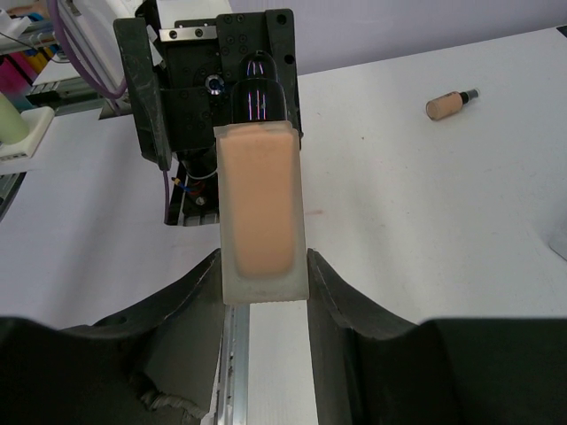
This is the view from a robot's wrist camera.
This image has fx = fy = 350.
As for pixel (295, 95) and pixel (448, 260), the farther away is pixel (448, 260).
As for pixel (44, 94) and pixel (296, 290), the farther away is pixel (44, 94).
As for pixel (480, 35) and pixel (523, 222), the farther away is pixel (480, 35).
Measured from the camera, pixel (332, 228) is fifty-three centimetres away.
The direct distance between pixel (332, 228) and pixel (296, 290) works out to forty-one centimetres.
